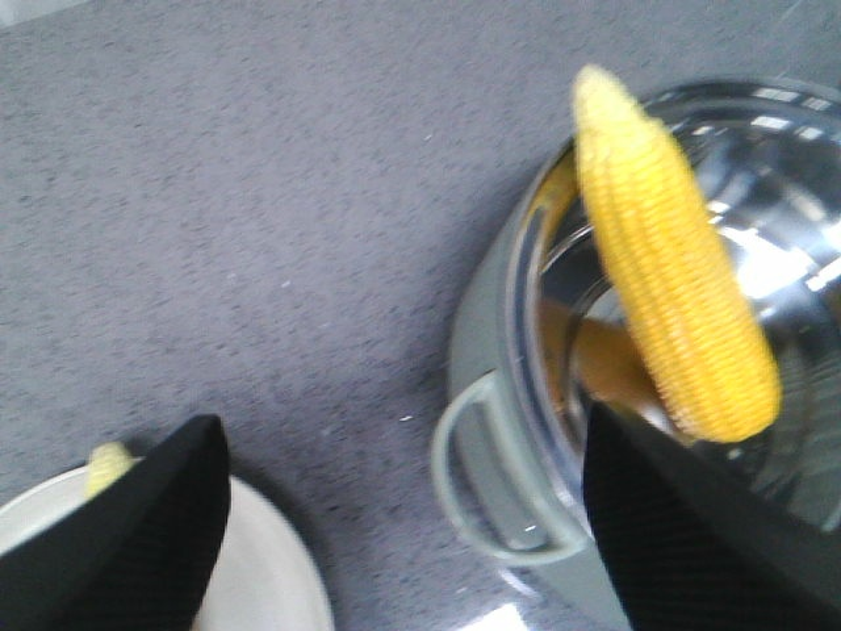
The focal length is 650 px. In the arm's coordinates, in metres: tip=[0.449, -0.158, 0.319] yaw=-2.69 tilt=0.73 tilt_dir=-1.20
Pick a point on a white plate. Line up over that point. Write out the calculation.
White plate: pixel (264, 588)
Where the gripper would land: (361, 502)
Offset right in the picture ≈ -0.047 m
Offset up in the picture ≈ -0.042 m
Picture right, in the arm's axes = (cos(yaw), sin(yaw)) = (cos(-2.69), sin(-2.69)) = (-0.900, -0.436)
Picture up, in the arm's axes = (-sin(yaw), cos(yaw)) = (0.436, -0.900)
Move = offset right × picture right + offset up × picture up = -0.047 × (-0.900, -0.436) + (-0.042) × (0.436, -0.900) = (0.024, 0.058) m
New position = tip + move = (0.449, -0.158) + (0.024, 0.058) = (0.473, -0.100) m
Distance to move = √(0.024² + 0.058²) = 0.063 m
Lined up before the move (within 0.02 m)? 0.063 ≥ 0.02, so no
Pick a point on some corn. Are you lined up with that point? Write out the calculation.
Corn: pixel (704, 351)
Where the gripper would land: (361, 502)
Offset right in the picture ≈ 0.142 m
Offset up in the picture ≈ 0.058 m
Picture right, in the arm's axes = (cos(yaw), sin(yaw)) = (cos(-2.69), sin(-2.69)) = (-0.900, -0.436)
Picture up, in the arm's axes = (-sin(yaw), cos(yaw)) = (0.436, -0.900)
Move = offset right × picture right + offset up × picture up = 0.142 × (-0.900, -0.436) + 0.058 × (0.436, -0.900) = (-0.103, -0.114) m
New position = tip + move = (0.449, -0.158) + (-0.103, -0.114) = (0.346, -0.272) m
Distance to move = √((-0.103)² + (-0.114)²) = 0.154 m
Lined up (within 0.02 m)? 0.154 ≥ 0.02, so no
